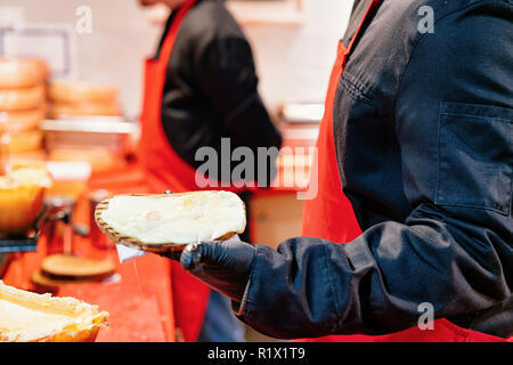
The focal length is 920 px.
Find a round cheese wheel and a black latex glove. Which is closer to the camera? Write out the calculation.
Round cheese wheel: pixel (84, 108), depth: about 334.8 cm
Black latex glove: pixel (220, 265), depth: about 126.8 cm
Depths: 126.8 < 334.8
Answer: black latex glove
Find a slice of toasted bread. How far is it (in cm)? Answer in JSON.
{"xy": [170, 219], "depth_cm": 139.0}
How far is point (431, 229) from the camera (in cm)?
131.6
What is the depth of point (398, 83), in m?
1.384
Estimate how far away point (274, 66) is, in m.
3.840
